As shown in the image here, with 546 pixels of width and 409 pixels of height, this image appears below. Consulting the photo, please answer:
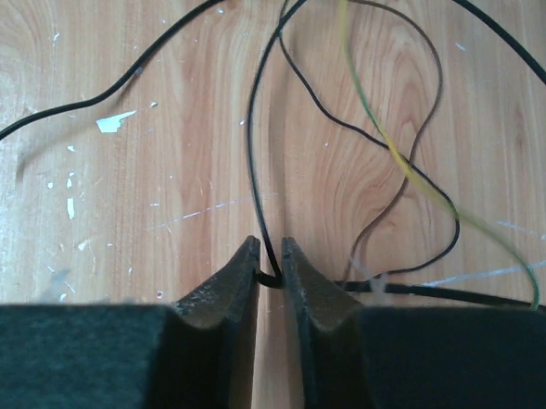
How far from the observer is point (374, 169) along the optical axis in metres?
0.183

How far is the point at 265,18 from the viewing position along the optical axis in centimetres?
18.3

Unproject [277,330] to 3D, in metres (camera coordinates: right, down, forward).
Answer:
(0.002, 0.058, 0.166)

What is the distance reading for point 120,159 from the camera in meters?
0.163

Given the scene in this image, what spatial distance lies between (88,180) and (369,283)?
13.9cm

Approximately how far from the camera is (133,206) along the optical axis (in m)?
0.161

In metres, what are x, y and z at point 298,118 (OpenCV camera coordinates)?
(0.012, -0.043, 0.179)

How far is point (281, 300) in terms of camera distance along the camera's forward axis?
0.549 feet

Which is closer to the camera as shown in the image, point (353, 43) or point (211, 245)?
point (211, 245)

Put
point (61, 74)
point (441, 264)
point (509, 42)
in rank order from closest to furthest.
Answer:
1. point (61, 74)
2. point (441, 264)
3. point (509, 42)

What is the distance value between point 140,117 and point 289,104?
0.072 m

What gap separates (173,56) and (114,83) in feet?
0.101

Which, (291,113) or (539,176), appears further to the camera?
(539,176)

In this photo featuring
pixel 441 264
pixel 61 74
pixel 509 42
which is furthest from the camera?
pixel 509 42

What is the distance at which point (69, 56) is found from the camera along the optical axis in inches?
6.46

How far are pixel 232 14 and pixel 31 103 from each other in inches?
4.08

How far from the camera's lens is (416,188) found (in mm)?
186

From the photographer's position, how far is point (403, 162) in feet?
0.611

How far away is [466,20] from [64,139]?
8.79 inches

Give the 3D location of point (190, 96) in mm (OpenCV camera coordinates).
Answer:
(-40, -52, 171)

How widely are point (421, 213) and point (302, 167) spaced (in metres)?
0.066

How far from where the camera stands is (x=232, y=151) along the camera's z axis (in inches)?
6.76

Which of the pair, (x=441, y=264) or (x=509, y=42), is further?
(x=509, y=42)
